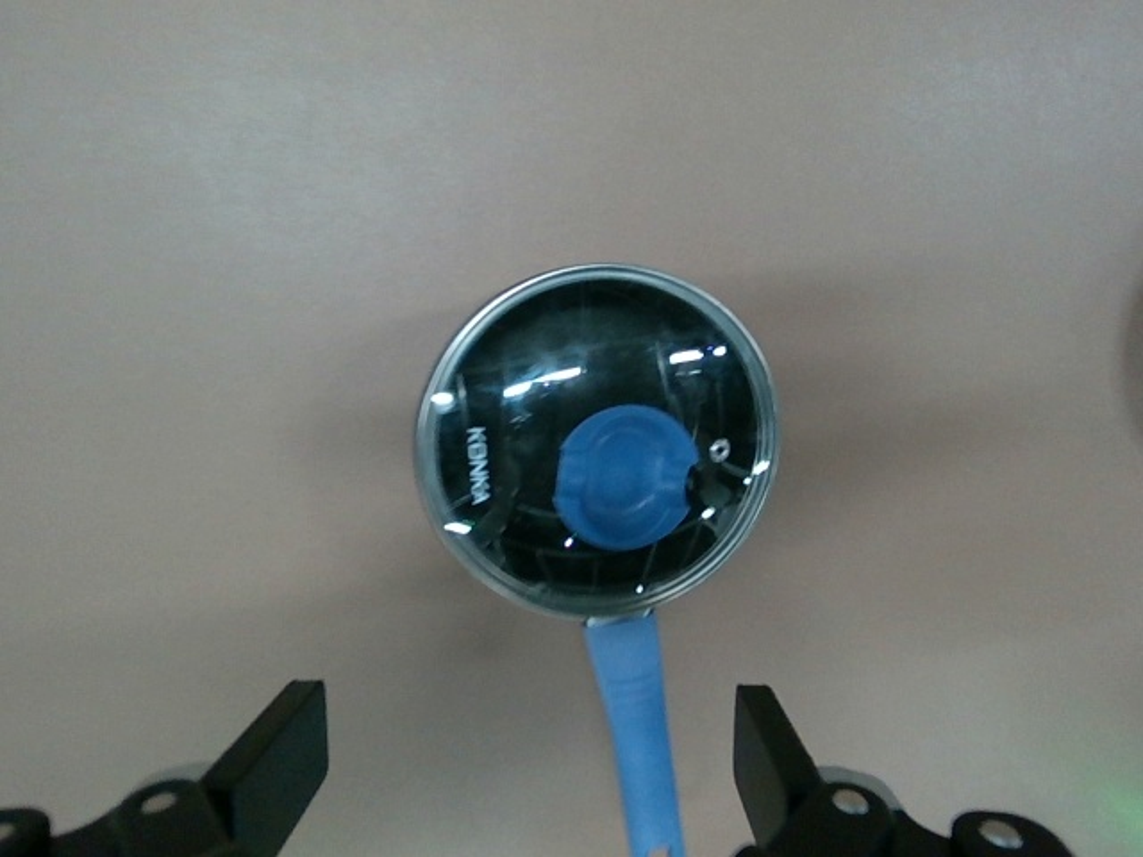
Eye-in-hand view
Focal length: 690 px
**Question:** So how far is the handle at (638,731) from the lid at (599,436)?
**Answer:** ~18.1 cm.

**Question:** Give me the width of the lid at (599,436), please.
**Answer:** ~17.3 cm.

**Question:** Please report the distance between the lens and the handle at (638,731).
**Answer:** ~36.9 cm.

**Question:** At what distance from the camera does the lid at (599,436) appear?
**Answer:** ~28.2 cm.

